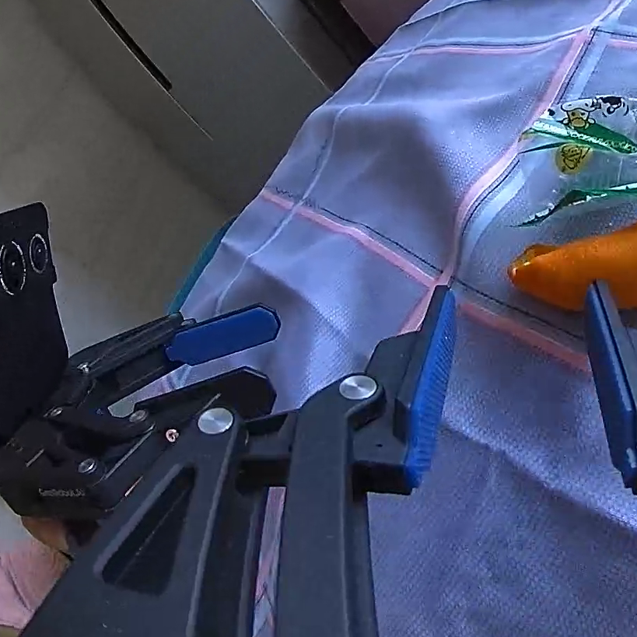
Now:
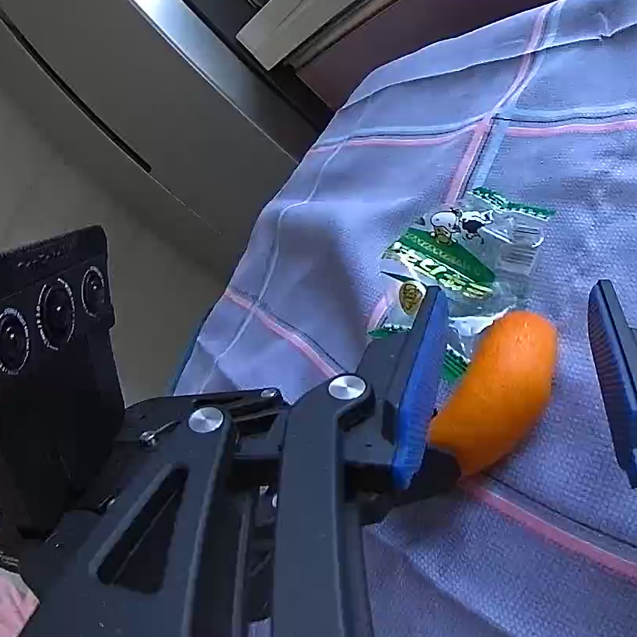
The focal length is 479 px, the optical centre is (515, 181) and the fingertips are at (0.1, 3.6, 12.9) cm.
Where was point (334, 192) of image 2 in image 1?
[400, 95]
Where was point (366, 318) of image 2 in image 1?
[457, 200]
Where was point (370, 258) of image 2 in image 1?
[461, 145]
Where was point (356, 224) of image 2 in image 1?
[439, 116]
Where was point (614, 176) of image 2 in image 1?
out of view
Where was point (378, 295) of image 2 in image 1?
[472, 177]
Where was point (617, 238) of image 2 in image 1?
out of view
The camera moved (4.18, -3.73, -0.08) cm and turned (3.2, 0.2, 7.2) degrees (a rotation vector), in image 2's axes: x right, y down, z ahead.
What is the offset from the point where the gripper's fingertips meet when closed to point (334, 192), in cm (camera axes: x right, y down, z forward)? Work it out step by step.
Same point in image 1: (400, 95)
Lens distortion: too large to triangulate
Depth by eye ~ 30.5 cm
Right of the camera ~ -12.2 cm
Down from the camera ~ 0.7 cm
Offset = (right, down, depth) - fingertips = (-12.2, 0.7, 30.5) - (0.1, 3.6, 12.9) = (-12.3, -2.9, 17.6) cm
Is that point where the fingertips would close? no
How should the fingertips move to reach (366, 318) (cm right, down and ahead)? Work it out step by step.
Same point in image 1: (457, 200)
Lens distortion: too large to triangulate
Depth by eye ~ 19.5 cm
Right of the camera ~ -6.5 cm
Down from the camera ~ 5.9 cm
Offset = (right, down, depth) - fingertips = (-6.5, 5.9, 19.5) - (0.1, 3.6, 12.9) = (-6.6, 2.3, 6.6) cm
Is that point where the fingertips would close? no
